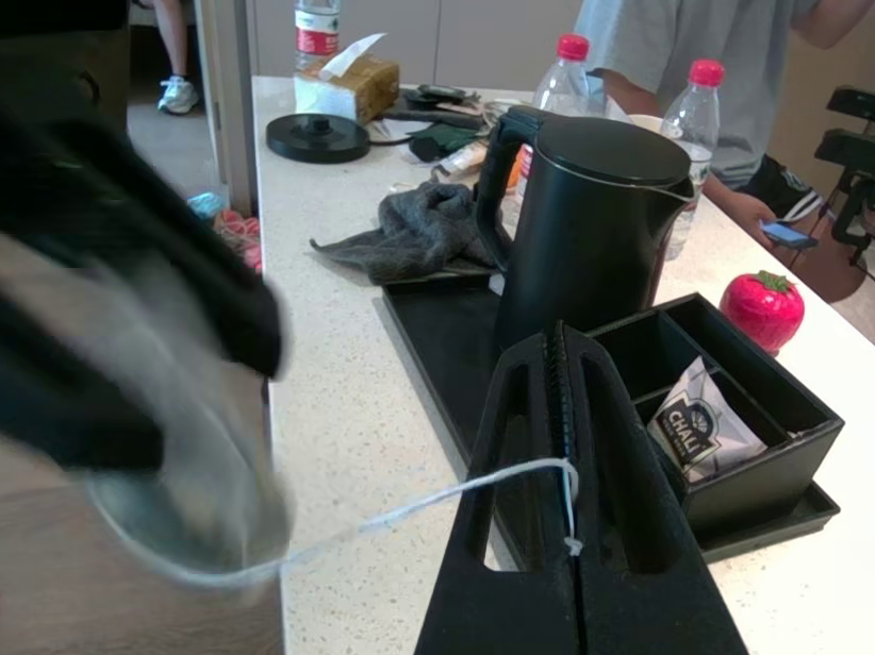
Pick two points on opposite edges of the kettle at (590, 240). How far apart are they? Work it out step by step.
Actual size ≈ 16.4 cm
Endpoints: (571, 117), (604, 323)
Apparent size = √((604 − 571)² + (323 − 117)²) = 209 px
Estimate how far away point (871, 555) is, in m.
0.47
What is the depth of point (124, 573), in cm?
133.9
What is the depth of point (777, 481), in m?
0.45
